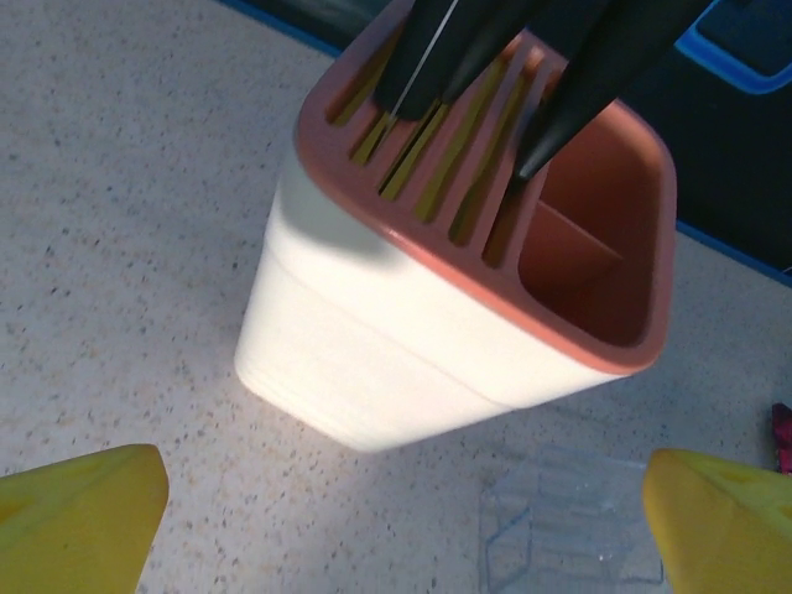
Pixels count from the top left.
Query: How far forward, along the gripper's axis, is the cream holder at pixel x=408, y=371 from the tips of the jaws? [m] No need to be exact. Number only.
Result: 0.08
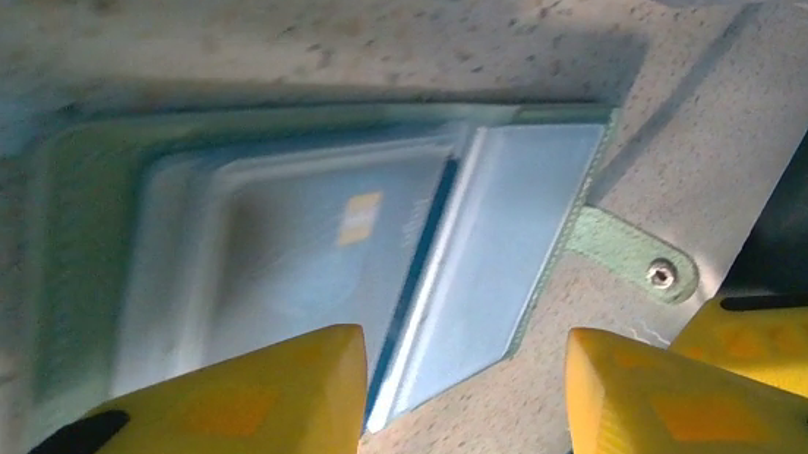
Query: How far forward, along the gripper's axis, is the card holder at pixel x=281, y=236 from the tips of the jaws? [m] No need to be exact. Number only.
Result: 0.01
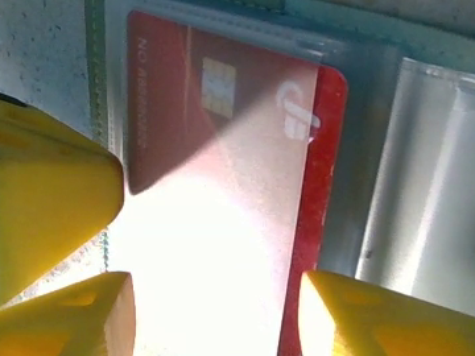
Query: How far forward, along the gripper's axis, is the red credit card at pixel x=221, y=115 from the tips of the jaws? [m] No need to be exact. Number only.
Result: 0.03
